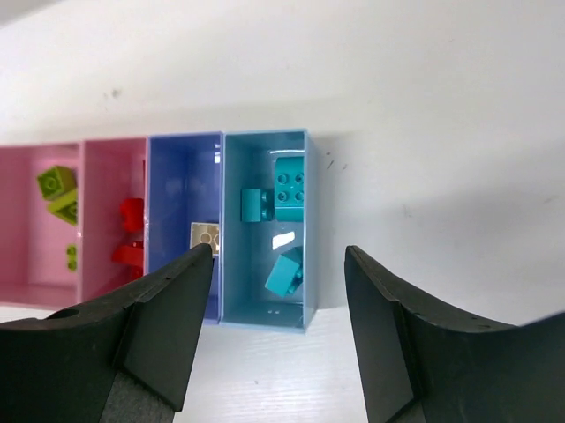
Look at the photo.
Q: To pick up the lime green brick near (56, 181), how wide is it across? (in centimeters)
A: Somewhere near 3.9cm.
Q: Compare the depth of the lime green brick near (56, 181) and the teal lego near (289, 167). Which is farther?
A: The lime green brick, it's more distant.
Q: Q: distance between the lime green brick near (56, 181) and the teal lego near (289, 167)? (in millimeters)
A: Around 281mm.
